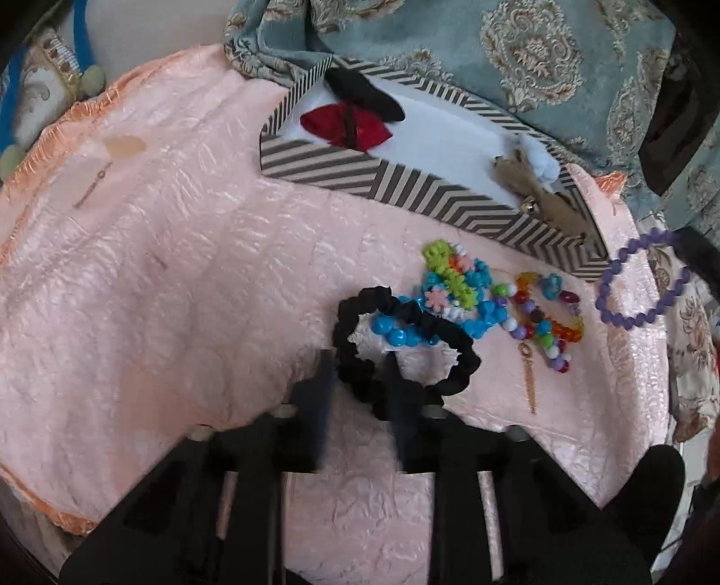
Prompt: Measured from the camera, is the point at (355, 260) farther than the point at (447, 95)?
A: No
B: Yes
Response: A

Prompt: Estimate the depth separation of the point at (463, 107) relative to the point at (507, 161).
A: 3.1 centimetres
B: 1.7 centimetres
C: 5.4 centimetres
Response: C

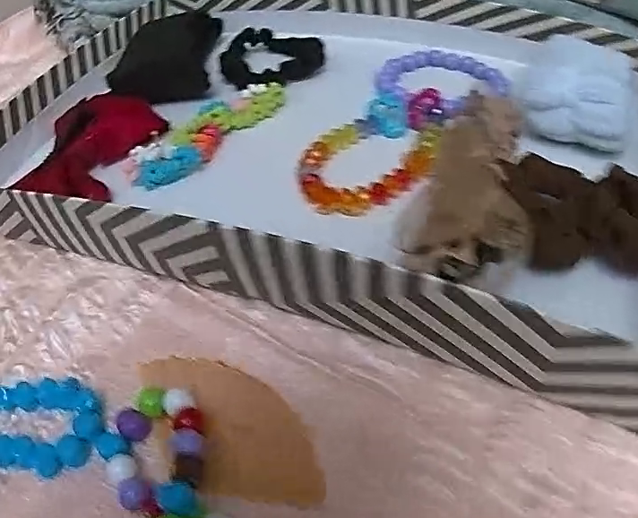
Prompt: Measured from the camera, is the point at (262, 331) farther than the point at (147, 427)?
A: Yes
B: No
Response: A

Prompt: Estimate the depth separation of the point at (258, 47) relative to the point at (159, 283).
A: 14.2 centimetres
B: 25.0 centimetres
Response: A

